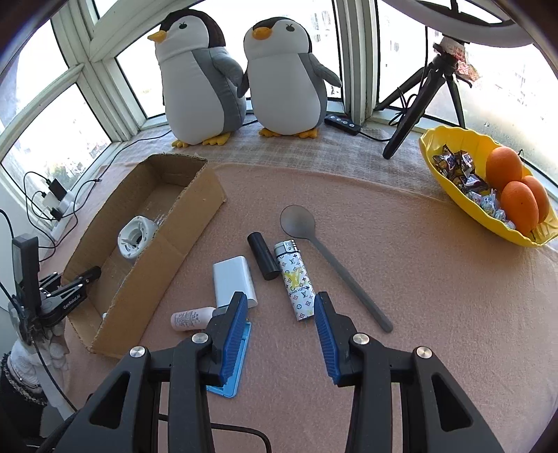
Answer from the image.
From where this photo was taken, how far away is the patterned lighter seen at (295, 281)?
=> 19.6 cm.
How far does the grey spoon seen at (326, 256) lie from the point of view of this shot?
=> 20.8 cm.
Which is the far one, the pink tube seen at (192, 319) or the box seen at (164, 254)?
=> The box.
In this picture, how far from the camera is the white power bank seen at (233, 281)?
=> 19.3 cm.
Depth reading at the black cylinder seen at (263, 256)?
=> 21.1 cm.
Depth estimate for the tripod seen at (419, 101), please.
=> 19.7 cm.
How much distance separates the camera from the point at (327, 61)?
=> 28.2 cm.
